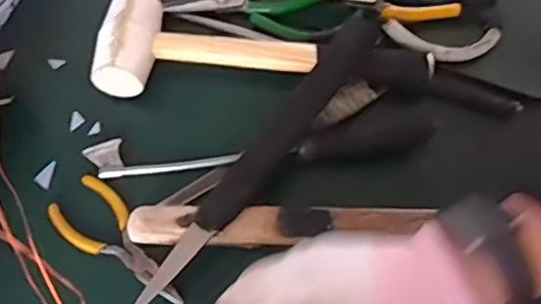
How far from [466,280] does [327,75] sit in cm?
21.4

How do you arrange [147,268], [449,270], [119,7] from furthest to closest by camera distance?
1. [119,7]
2. [147,268]
3. [449,270]

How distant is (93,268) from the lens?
439mm

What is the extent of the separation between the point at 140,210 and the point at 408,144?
211 millimetres

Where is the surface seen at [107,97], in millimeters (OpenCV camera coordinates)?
(-132, -44, 503)

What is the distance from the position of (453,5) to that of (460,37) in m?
0.027

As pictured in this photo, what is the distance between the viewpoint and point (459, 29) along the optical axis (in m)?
0.510

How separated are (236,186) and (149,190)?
0.071 metres

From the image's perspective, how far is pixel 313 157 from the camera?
0.463m

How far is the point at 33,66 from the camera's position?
0.521m

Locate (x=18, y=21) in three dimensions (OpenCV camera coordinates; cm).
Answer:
(-22.2, -11.5, 54.5)

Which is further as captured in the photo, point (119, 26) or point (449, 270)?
point (119, 26)

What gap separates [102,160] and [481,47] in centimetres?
31.1

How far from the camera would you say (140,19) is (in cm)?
48.3

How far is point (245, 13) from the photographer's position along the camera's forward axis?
0.520 m

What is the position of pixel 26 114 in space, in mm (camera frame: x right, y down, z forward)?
(-197, -30, 500)

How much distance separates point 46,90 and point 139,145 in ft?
0.318

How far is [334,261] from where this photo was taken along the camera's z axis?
0.339 m

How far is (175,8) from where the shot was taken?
0.524 m

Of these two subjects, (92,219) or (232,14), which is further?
(232,14)

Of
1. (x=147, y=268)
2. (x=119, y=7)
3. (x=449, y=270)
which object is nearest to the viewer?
(x=449, y=270)

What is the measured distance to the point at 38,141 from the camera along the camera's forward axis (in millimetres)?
489
